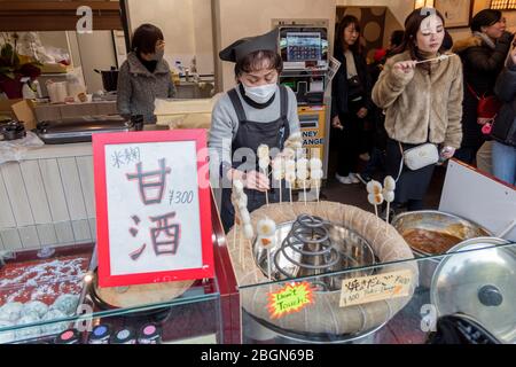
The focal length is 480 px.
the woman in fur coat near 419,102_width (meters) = 0.42
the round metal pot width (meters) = 0.28
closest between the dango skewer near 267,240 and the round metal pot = dango skewer
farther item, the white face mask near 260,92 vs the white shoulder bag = white shoulder bag
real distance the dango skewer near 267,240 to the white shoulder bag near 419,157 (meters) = 1.38
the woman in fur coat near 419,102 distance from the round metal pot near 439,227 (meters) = 0.79
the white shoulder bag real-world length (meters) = 0.20
